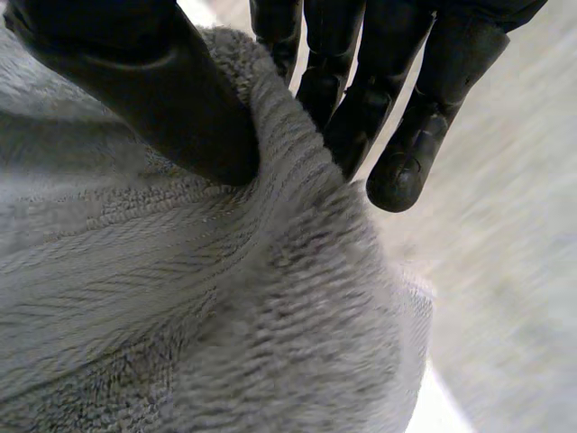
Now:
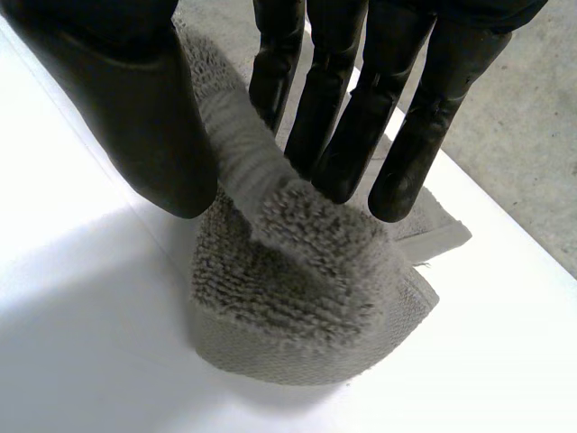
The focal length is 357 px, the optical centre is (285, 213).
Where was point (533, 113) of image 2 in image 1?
[477, 289]
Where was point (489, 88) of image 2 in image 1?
[441, 253]
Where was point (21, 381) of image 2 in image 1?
out of view
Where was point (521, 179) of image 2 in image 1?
[459, 350]
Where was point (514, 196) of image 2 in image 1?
[450, 364]
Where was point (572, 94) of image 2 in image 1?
[513, 282]
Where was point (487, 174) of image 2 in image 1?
[428, 334]
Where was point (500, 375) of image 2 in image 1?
out of view
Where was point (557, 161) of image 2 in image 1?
[494, 343]
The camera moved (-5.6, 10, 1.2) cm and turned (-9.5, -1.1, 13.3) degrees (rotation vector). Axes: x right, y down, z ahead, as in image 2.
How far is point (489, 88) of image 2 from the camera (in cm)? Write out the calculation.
In image 1: (441, 253)
Lens distortion: small
Without the rotation = (441, 253) rotated by (9.5, 1.1, -13.3) degrees = (448, 156)
Parallax in y = 156 - 88 = 68 px
Pixels from centre = 156 - 213 = -57 px
Depth = (focal length · move down - pixels from centre · move ahead) / parallax = (357 · 10 - (-57) · 1.2) / 68 = (3570 - (-68.4)) / 68 = 3638.4 / 68 = 53.5 cm
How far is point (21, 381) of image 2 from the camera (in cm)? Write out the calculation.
In image 1: out of view, so can't triangulate
Estimated depth ≈ 11.0 cm
